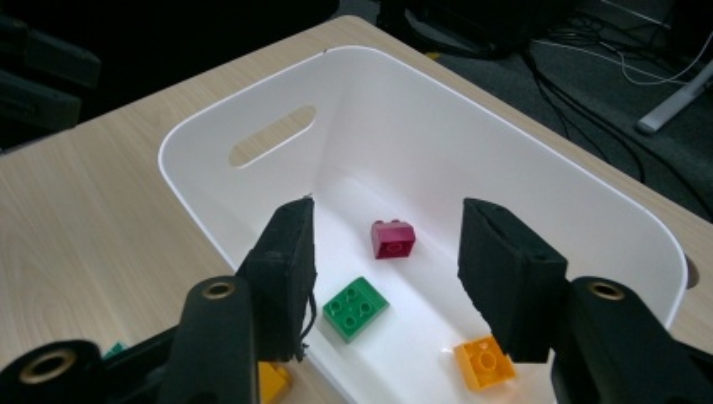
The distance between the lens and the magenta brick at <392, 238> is 30.9 centimeters.
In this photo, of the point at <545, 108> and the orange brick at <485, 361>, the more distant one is the point at <545, 108>.
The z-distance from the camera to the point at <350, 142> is 34.2 centimeters.
